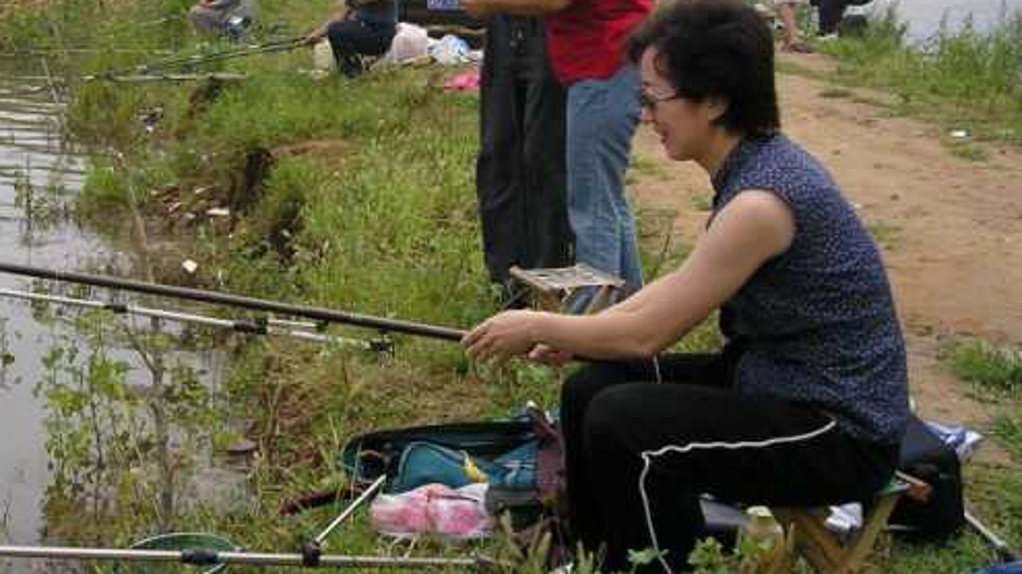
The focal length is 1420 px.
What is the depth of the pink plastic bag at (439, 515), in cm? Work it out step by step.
Opposite edges: (368, 512), (491, 512)
True size ≈ 31.6 cm
Size in the image = 491 - 368 = 123 px
Distance = focal length · true size / size in the image = 1420 · 31.6 / 123 = 364.8 cm
